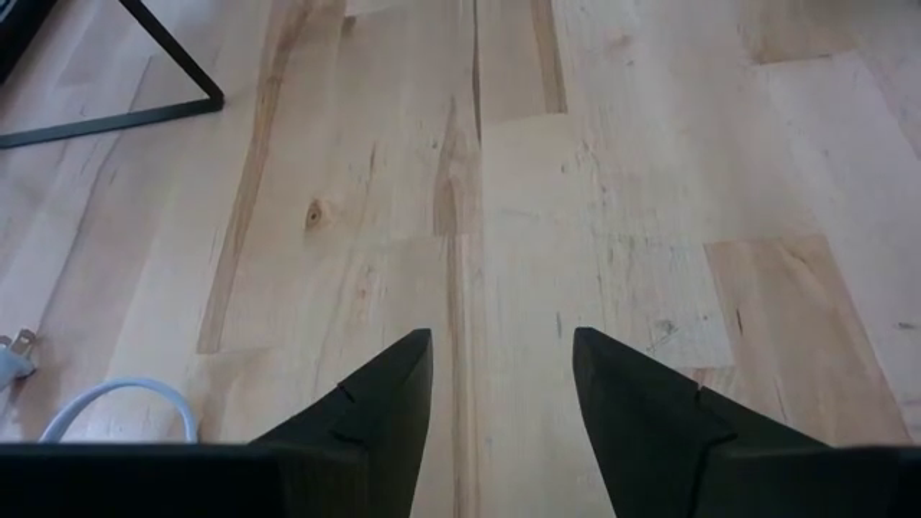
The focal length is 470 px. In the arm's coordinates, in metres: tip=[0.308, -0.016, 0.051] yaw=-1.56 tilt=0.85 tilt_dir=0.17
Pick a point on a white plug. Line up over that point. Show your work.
White plug: at (17, 366)
Where the gripper would land: (529, 403)
Error right in the picture ≈ -0.230 m
Error up in the picture ≈ 0.023 m
Picture right, in the arm's axes = (cos(yaw), sin(yaw)) = (cos(-1.56), sin(-1.56)) = (0.011, -1.000)
Picture up, in the arm's axes = (-sin(yaw), cos(yaw)) = (1.000, 0.011)
Move = error right · picture right + error up · picture up = -0.230 · (0.011, -1.000) + 0.023 · (1.000, 0.011) = (0.020, 0.230) m
New position = tip + move = (0.308, -0.016) + (0.020, 0.230) = (0.328, 0.214) m
Length of the move = √(0.020² + 0.230²) = 0.231 m
Lined up before moving (within 0.02 m)? 0.231 ≥ 0.02, so no
